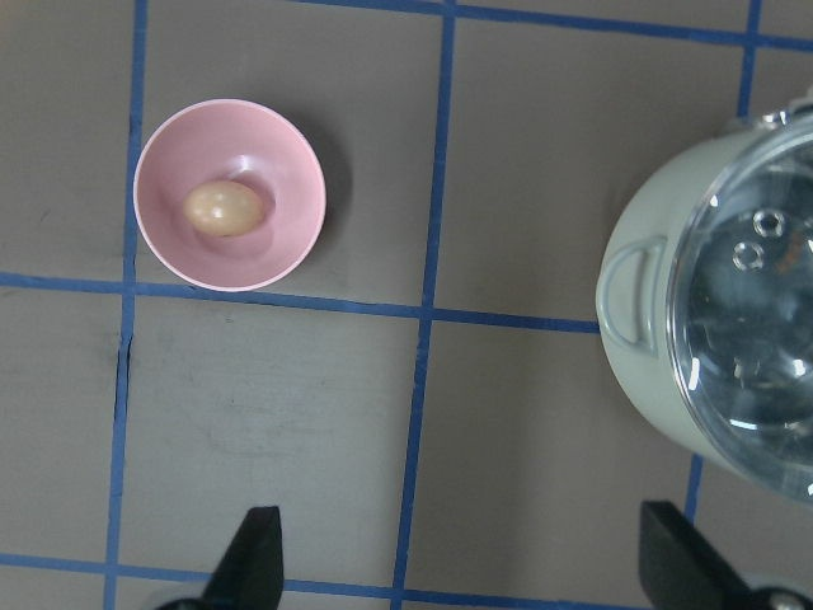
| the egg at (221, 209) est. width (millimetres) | 41 |
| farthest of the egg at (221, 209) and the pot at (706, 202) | egg |
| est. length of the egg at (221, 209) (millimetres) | 59 |
